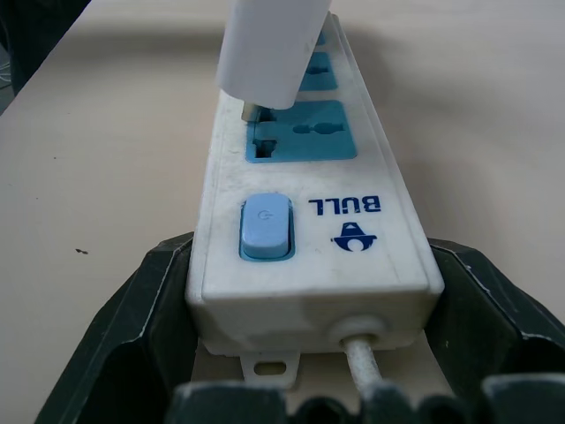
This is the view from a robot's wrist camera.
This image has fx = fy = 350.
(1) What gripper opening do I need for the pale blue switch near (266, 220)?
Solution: 1.0 centimetres
